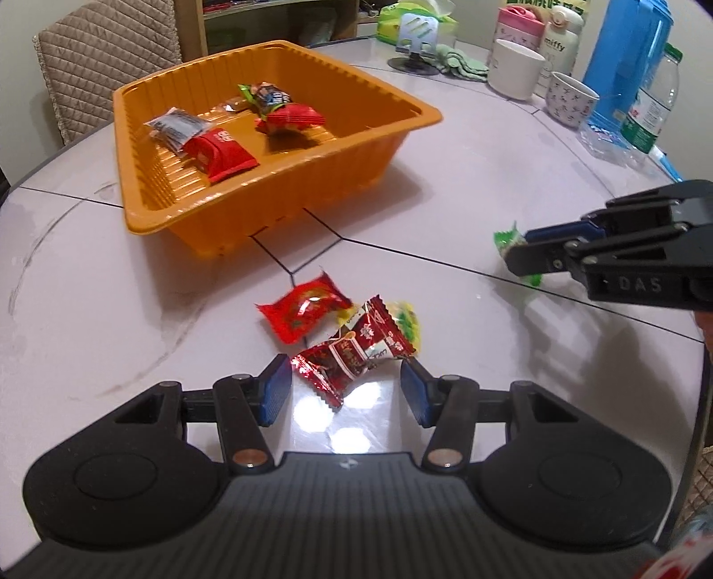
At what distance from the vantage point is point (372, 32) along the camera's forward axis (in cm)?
102.0

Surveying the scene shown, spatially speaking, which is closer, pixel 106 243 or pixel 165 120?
pixel 106 243

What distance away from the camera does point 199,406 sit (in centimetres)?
8.9

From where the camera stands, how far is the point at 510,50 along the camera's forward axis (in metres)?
0.356

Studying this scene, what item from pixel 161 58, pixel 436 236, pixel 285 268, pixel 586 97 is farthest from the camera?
pixel 161 58

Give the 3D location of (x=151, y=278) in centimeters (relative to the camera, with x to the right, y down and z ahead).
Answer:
(-13.5, -0.2, 19.9)

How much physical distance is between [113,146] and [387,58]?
1.475 feet

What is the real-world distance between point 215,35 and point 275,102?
1.091 m

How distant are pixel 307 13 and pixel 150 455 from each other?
1454mm

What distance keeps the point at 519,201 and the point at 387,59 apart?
1.251 ft

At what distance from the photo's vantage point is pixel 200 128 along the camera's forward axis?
26.8 centimetres

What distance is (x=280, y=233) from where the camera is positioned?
22.7 centimetres

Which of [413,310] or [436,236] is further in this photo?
[436,236]

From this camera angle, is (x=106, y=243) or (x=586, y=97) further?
(x=586, y=97)

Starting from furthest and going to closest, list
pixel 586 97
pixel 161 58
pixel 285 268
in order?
pixel 161 58, pixel 586 97, pixel 285 268

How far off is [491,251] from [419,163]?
11.1cm

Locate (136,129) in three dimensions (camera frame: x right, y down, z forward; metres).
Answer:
(-0.189, -0.135, 0.228)

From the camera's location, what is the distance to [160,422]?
69 mm

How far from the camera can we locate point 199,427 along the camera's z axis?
14.9 cm

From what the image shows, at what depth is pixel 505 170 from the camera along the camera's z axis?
295 millimetres

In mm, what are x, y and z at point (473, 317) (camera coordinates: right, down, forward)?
(78, 23, 198)

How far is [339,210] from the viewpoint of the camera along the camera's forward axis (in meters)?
0.243
